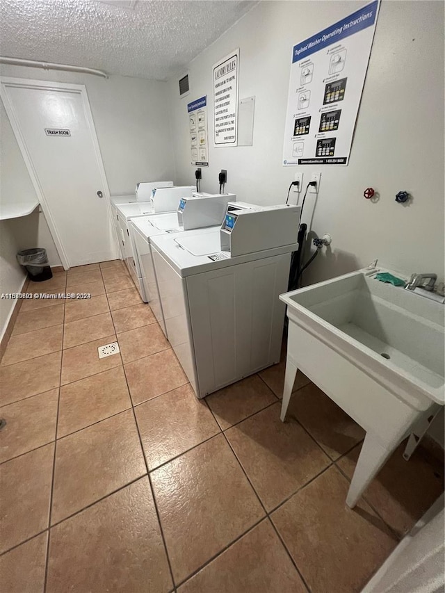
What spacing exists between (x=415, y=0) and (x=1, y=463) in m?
2.76

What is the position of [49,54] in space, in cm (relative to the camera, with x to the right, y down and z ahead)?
(-163, -228, 218)

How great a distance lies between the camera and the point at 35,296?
270 centimetres

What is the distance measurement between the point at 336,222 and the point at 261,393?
1.18 meters

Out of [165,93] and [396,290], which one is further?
[165,93]

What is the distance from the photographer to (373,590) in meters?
0.76

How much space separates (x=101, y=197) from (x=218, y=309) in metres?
2.93

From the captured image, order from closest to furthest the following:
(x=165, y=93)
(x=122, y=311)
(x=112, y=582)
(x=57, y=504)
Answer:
(x=112, y=582) → (x=57, y=504) → (x=122, y=311) → (x=165, y=93)

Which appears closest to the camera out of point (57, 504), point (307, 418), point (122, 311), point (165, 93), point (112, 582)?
point (112, 582)

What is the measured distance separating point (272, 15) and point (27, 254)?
11.1ft

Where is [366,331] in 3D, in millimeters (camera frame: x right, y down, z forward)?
(751, 185, 1204)

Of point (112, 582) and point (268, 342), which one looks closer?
point (112, 582)

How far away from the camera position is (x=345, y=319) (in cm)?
124

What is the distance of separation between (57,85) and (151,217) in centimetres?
207

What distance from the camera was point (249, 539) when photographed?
0.95 m

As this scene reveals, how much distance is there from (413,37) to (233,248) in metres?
1.08

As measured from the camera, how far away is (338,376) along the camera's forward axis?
33.8 inches

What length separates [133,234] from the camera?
6.70 feet

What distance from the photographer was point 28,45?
6.58 feet

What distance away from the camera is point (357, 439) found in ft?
4.16

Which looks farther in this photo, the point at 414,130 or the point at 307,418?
the point at 307,418

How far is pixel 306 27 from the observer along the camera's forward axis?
125 cm

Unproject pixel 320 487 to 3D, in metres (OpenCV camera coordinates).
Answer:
(0.46, 0.90, 1.08)
